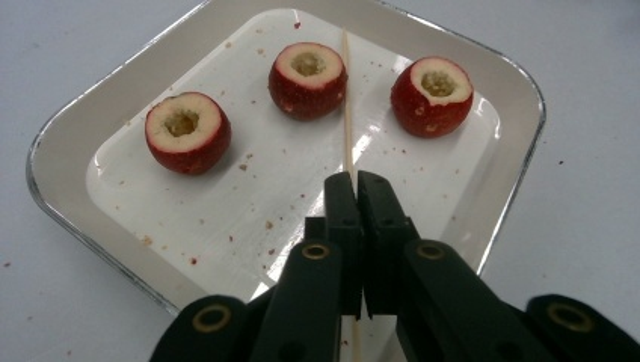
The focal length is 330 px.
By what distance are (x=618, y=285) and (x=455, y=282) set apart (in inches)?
3.87

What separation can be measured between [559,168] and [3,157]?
0.226 metres

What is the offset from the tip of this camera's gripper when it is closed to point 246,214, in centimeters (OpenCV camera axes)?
(-3.6, 0.5, 0.5)

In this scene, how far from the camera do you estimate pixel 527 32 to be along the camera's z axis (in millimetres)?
174

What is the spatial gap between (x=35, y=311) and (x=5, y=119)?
0.285 ft

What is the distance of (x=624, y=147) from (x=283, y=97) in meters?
0.148

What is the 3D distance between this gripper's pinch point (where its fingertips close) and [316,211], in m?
0.013

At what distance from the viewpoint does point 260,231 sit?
0.116 metres

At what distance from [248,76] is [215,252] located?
0.082 m

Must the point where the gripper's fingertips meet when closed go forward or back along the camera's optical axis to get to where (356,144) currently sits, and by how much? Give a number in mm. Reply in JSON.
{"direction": "forward", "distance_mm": 21}

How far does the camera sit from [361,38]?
16.3cm

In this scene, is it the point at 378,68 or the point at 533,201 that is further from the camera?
the point at 378,68

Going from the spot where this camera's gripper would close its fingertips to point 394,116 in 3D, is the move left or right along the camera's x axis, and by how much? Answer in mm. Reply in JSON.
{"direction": "right", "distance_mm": 22}

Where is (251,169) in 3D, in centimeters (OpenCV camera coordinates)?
(-2.7, -0.4, 12.7)

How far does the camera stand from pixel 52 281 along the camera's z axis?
10.9 cm

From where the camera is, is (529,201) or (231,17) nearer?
(529,201)

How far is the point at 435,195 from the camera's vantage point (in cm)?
12.5

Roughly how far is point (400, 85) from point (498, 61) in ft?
0.157

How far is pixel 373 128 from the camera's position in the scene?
0.452 feet

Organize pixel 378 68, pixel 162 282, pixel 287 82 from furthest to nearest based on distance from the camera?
pixel 378 68 > pixel 287 82 > pixel 162 282

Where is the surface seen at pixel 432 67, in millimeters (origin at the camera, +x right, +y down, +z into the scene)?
(44, -45, 128)

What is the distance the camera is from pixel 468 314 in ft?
0.171

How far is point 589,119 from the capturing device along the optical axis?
147 millimetres

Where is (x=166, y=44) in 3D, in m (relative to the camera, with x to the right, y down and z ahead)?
(-0.066, -0.058, 0.139)

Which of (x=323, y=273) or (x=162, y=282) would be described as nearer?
(x=323, y=273)

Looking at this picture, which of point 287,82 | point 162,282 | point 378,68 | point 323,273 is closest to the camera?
point 323,273

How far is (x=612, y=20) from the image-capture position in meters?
0.180
